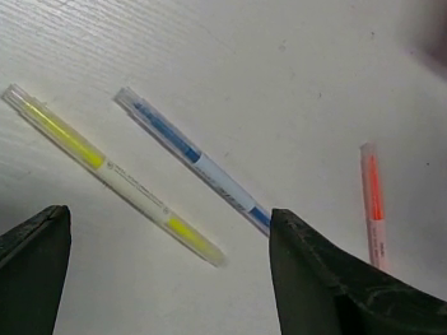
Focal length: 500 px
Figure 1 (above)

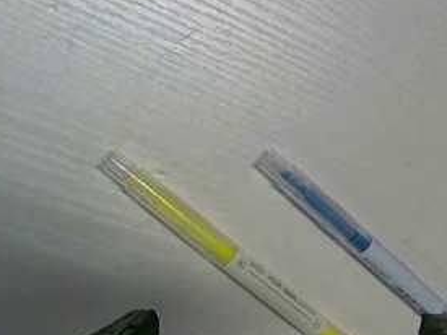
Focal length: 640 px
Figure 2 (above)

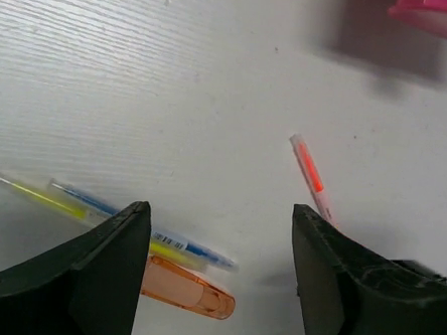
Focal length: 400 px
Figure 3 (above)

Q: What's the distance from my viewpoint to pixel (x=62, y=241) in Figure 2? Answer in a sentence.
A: I'd say 216 millimeters.
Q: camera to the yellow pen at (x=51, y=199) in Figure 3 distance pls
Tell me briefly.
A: About 245 millimeters.
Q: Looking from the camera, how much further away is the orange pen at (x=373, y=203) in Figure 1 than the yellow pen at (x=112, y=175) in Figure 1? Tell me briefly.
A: Approximately 102 millimeters.
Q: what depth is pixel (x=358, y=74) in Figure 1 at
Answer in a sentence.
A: It's roughly 319 millimeters from the lens.
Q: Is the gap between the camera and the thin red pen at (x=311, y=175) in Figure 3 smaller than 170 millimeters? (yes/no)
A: No.
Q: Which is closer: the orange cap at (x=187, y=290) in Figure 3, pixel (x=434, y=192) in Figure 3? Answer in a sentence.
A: The orange cap at (x=187, y=290) in Figure 3 is the nearer one.
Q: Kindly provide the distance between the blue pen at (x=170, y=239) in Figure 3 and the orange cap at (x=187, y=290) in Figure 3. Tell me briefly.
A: About 41 millimeters.
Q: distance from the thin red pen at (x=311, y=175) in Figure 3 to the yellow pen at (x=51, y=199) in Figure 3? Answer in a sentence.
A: It's about 200 millimeters.
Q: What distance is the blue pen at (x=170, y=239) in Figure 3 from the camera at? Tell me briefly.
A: Roughly 282 millimeters.
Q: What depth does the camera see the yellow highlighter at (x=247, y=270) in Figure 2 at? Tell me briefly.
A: 235 millimeters or so.
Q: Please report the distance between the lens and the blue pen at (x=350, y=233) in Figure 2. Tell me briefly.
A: 241 millimeters or so.
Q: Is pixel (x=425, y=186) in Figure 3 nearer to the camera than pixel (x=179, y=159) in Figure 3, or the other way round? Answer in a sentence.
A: That's pixel (x=179, y=159) in Figure 3.
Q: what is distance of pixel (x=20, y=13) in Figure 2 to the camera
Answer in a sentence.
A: It's 205 millimeters away.
